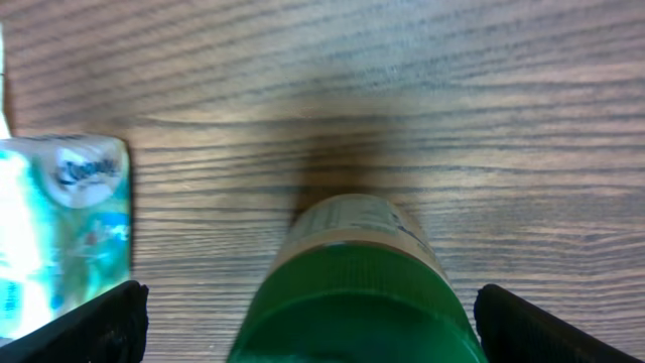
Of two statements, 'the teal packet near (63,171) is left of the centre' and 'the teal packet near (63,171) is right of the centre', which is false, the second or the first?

The second

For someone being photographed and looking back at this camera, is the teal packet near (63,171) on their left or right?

Right

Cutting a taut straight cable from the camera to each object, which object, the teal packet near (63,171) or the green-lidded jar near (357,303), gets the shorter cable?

The green-lidded jar

